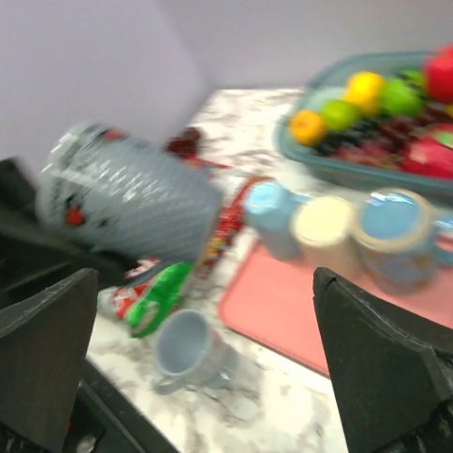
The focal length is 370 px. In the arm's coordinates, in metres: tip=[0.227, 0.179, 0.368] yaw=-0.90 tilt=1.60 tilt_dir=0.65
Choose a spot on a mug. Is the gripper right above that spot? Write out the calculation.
Mug: at (213, 360)
Where the gripper would land: (370, 447)
Error right in the image ≈ -0.152 m
Error up in the image ≈ 0.101 m
Image right, in the arm's axes = (cos(yaw), sin(yaw)) = (cos(-0.90), sin(-0.90)) = (0.622, -0.783)
Image up, in the arm's axes = (-sin(yaw), cos(yaw)) = (0.783, 0.622)
Move = error right × image right + error up × image up = -0.152 × (0.622, -0.783) + 0.101 × (0.783, 0.622) = (-0.015, 0.182) m
Goal = tip + move = (0.227, 0.179) + (-0.015, 0.182) = (0.212, 0.361) m
Distance to move = √((-0.015)² + 0.182²) = 0.183 m
Lined up (within 0.02 m)? 0.183 ≥ 0.02, so no
